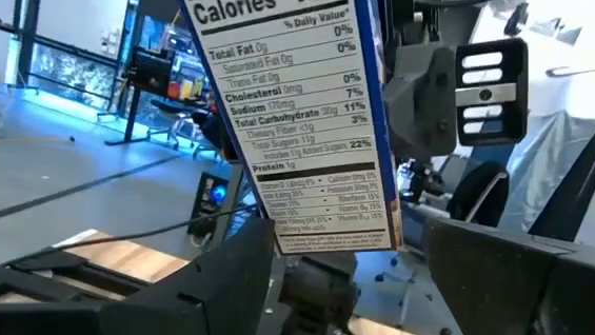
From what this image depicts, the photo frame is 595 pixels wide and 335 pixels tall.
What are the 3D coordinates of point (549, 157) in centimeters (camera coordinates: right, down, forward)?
(214.4, -8.6, 277.7)

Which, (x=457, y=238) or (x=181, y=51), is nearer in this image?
(x=457, y=238)

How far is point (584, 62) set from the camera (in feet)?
12.52

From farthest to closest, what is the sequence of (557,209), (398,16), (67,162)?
1. (67,162)
2. (557,209)
3. (398,16)

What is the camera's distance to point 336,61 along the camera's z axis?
0.08 meters

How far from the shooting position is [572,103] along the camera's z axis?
3.86 meters

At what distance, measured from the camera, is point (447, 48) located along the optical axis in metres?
0.18

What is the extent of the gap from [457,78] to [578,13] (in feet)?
17.29

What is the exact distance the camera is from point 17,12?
160.62 inches

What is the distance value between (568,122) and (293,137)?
3657mm

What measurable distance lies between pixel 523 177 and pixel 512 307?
341.1 cm

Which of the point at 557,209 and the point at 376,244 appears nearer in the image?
the point at 376,244

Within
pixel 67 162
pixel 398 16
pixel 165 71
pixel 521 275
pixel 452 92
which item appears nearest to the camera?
pixel 521 275

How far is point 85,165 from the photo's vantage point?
3.23 meters

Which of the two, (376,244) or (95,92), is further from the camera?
(95,92)

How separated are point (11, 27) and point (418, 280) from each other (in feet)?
16.78

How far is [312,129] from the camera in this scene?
0.09 meters

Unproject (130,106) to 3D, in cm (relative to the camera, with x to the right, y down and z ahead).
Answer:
(-197.2, -71.4, 411.7)

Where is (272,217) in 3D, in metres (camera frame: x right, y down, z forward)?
(-0.008, 0.016, 0.109)

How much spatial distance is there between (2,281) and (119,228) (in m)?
2.12

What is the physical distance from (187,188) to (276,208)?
11.708 feet

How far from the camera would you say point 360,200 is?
0.323 ft

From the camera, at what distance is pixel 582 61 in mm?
3830
